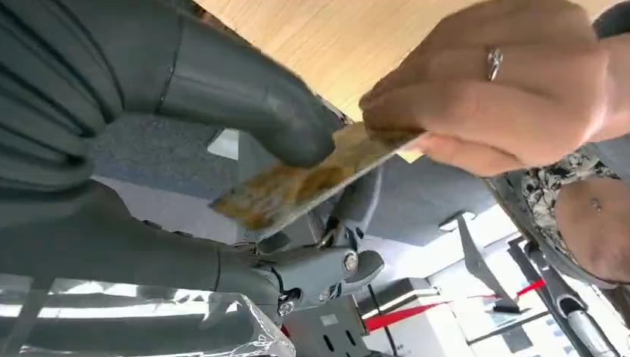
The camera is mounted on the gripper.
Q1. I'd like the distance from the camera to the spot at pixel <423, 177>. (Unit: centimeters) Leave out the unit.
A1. 251.8

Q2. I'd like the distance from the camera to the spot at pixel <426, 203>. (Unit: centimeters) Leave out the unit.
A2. 300.7

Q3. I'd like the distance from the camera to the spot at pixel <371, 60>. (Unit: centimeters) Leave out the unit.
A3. 37.3

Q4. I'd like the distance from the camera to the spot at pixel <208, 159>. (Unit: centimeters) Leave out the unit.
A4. 153.8

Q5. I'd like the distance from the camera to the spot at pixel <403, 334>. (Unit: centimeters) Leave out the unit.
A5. 505.4

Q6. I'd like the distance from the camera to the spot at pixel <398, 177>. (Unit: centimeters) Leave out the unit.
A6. 236.9

